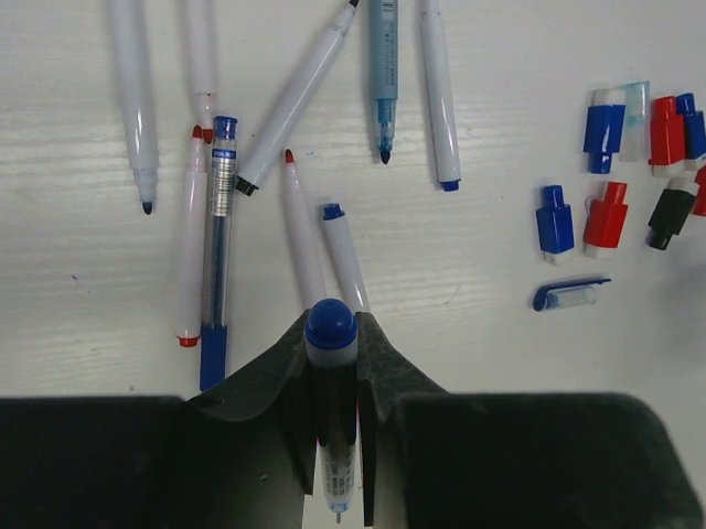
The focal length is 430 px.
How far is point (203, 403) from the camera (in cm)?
7.1
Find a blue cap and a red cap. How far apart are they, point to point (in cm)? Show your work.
Blue cap: pixel (332, 324), depth ≈ 10.2 cm
Red cap: pixel (609, 212), depth ≈ 21.9 cm
Gap in the image plane ≈ 14.2 cm
Depth gap = 21.9 − 10.2 = 11.7 cm
Distance = √(gap in the image plane² + depth gap²) = √(14.2² + 11.7²) = 18.4 cm
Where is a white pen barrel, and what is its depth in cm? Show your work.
Pixel: (130, 52)
Edge pixels: (118, 86), (150, 82)
Apparent span = √((150 − 118)² + (86 − 82)²) = 32 px
Physical span ≈ 1.1 cm
Distance from the camera = focal length × physical span / apparent span = 430 × 1.1 / 32 = 14.8 cm
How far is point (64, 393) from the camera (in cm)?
17.3
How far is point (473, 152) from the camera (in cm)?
20.0
